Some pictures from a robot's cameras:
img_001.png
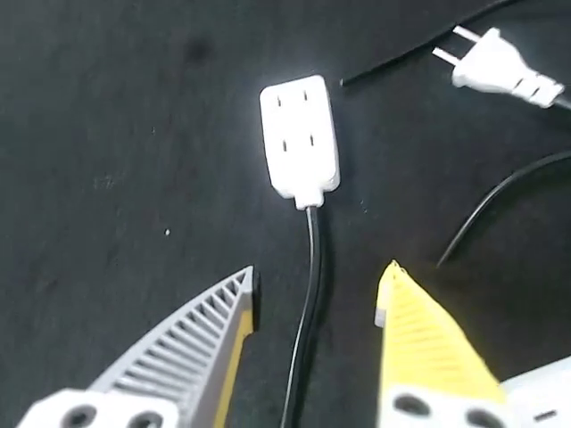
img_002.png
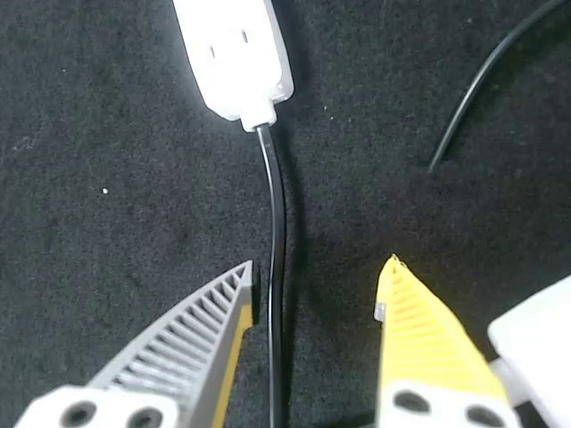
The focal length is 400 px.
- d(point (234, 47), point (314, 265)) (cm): 7.6
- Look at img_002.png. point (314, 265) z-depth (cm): 13.7
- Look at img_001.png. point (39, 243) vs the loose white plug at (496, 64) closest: loose white plug at (496, 64)
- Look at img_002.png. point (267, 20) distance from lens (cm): 12.8
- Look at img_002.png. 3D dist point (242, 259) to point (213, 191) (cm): 2.7
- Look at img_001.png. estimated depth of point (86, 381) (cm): 19.0
